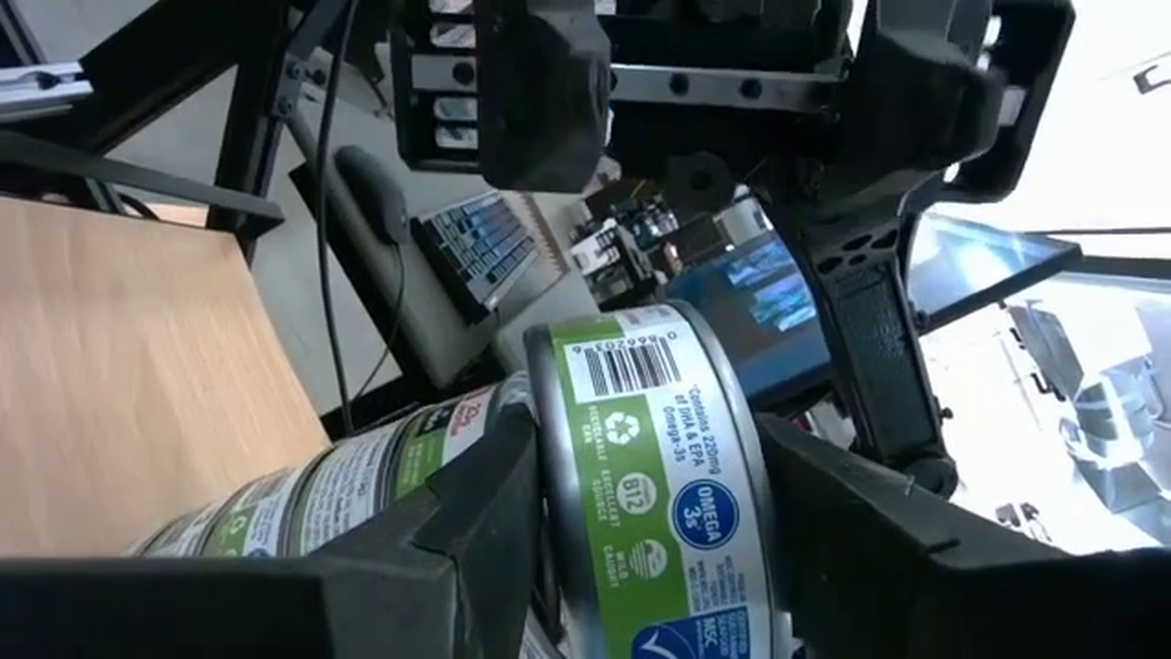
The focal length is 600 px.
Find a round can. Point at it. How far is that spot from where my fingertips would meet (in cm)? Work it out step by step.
Where the fingertips would meet: pixel (650, 434), depth ≈ 10.9 cm
Round can: pixel (661, 495), depth ≈ 8.8 cm
Forward = object depth - fingertip depth = 8.8 - 10.9 = -2.1 cm
Right of the fingertips ≈ 0.0 cm
Down from the fingertips ≈ 0.6 cm
Distance = √(forward² + right² + down²) = √((-2.1)² + 0.0² + 0.6²) = 2.2 cm
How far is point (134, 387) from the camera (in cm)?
23.6
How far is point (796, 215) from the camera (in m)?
0.261
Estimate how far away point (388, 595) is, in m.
0.043
